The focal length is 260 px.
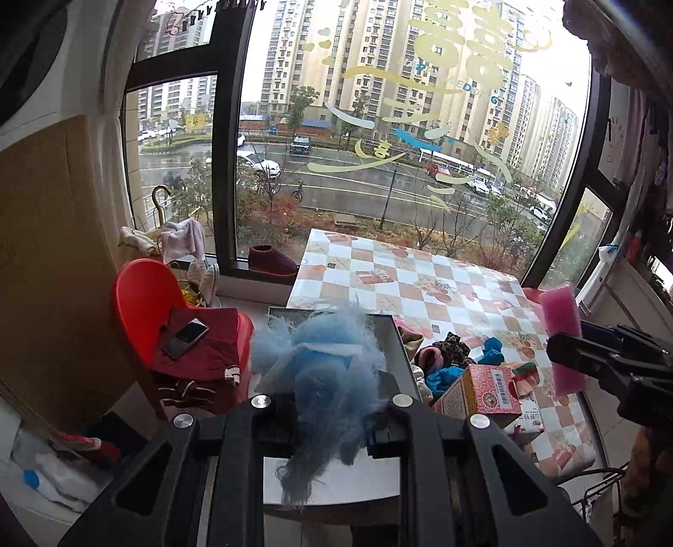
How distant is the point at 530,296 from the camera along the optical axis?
1.19 metres

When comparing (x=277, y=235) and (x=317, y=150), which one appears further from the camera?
(x=277, y=235)

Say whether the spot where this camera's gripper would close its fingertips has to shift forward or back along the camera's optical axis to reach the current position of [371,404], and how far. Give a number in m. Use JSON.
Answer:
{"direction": "back", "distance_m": 0.053}

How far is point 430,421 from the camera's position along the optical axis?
6.7cm

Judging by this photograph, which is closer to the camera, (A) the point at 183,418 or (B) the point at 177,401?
(A) the point at 183,418

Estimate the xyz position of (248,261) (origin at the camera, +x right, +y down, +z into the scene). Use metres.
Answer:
(-0.392, -0.127, 1.200)

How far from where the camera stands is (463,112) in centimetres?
77.4

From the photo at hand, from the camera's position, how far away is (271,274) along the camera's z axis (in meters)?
1.20

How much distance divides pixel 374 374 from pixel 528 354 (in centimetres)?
69.5

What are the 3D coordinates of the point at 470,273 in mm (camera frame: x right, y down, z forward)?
(476, -49, 781)

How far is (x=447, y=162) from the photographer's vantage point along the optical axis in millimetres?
925

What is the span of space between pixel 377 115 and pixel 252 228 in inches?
29.67

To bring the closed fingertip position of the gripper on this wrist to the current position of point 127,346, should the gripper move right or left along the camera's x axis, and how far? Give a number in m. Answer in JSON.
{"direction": "left", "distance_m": 0.530}

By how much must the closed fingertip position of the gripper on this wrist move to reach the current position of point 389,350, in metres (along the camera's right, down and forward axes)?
(0.099, 0.069, 0.284)

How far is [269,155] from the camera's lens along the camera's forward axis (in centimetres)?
95.2

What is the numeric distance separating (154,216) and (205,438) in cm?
156.0

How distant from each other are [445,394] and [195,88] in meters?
1.31

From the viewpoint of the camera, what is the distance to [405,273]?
2.351 ft

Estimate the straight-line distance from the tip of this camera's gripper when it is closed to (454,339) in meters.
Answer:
0.44

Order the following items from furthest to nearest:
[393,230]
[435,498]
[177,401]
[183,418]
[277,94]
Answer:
[393,230], [277,94], [177,401], [183,418], [435,498]

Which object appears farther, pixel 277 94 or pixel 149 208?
pixel 149 208

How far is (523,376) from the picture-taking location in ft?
1.24

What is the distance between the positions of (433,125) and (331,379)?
1.10 meters

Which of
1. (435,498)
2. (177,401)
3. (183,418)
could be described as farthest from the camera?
(177,401)

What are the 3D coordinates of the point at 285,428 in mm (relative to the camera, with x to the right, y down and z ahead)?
(-14, 44, 71)

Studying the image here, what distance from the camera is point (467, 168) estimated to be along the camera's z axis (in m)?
0.93

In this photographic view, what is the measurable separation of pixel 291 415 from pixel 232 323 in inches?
30.37
